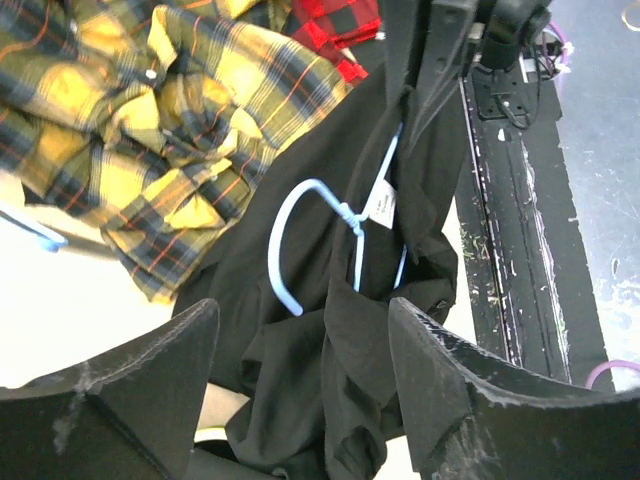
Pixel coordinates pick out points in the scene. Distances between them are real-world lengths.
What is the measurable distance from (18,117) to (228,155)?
0.778ft

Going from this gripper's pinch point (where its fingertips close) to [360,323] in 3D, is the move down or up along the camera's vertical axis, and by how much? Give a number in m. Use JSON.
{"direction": "down", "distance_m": 0.028}

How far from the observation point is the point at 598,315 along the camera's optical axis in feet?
1.550

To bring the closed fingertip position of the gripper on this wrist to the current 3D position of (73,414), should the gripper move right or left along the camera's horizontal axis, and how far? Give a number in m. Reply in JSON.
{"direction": "left", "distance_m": 0.032}

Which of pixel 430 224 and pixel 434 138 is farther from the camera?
pixel 434 138

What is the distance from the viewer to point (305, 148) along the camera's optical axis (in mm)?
426

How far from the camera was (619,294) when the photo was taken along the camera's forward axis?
47.6 centimetres

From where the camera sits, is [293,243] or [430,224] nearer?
[430,224]

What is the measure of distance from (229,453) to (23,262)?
0.467 metres

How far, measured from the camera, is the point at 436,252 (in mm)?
344

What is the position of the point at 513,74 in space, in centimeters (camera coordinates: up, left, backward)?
(24.7, -27.6, -56.3)

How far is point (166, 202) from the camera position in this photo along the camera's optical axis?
0.476 m

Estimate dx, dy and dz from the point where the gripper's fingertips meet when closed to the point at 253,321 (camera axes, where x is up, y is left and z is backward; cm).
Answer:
(-7.1, 8.0, -33.1)

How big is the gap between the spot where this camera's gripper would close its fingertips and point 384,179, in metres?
0.152

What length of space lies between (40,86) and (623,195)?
72.1 centimetres

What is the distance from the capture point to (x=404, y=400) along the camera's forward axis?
0.407ft

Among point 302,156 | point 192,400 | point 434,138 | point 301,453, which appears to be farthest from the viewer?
point 302,156

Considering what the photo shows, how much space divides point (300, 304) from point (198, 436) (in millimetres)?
189

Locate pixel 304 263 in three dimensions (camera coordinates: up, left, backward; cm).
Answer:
(-2.4, 2.5, -47.5)

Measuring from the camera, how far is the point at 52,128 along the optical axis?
1.547 feet

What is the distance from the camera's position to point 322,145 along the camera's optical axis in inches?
16.50

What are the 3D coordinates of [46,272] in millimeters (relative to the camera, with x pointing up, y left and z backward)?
(-43, 409, -564)

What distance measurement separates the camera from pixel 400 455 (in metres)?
0.461

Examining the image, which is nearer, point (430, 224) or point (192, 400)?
point (192, 400)

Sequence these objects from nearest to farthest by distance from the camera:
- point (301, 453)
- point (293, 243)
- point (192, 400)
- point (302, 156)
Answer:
point (192, 400) < point (301, 453) < point (302, 156) < point (293, 243)

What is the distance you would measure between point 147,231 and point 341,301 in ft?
1.089

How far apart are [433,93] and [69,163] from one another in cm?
48.6
